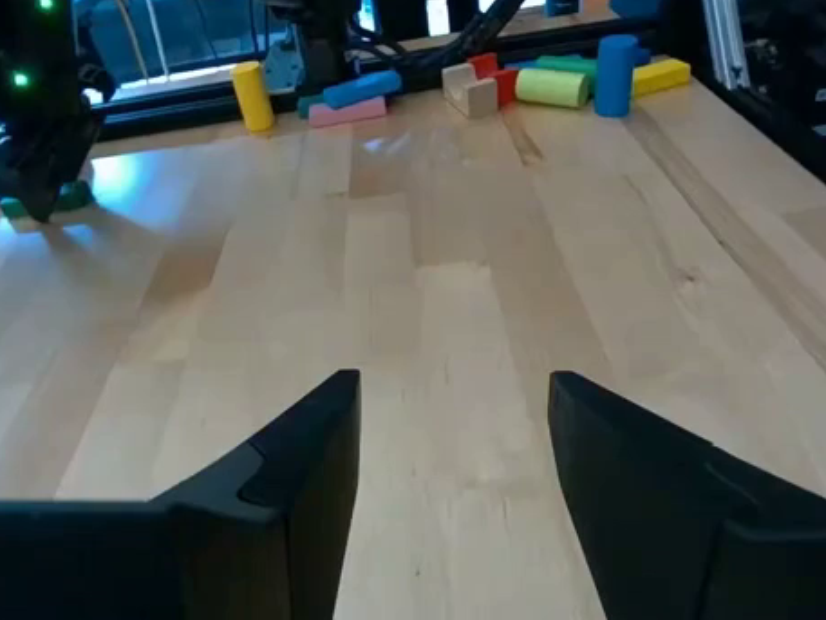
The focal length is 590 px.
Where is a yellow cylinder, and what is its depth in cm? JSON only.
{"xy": [246, 75], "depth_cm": 55.6}
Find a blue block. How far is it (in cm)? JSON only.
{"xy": [378, 84], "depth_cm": 56.4}
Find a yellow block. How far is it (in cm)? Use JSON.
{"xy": [664, 75], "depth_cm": 51.4}
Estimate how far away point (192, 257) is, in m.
0.424
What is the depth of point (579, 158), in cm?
45.2
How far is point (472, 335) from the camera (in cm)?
32.2
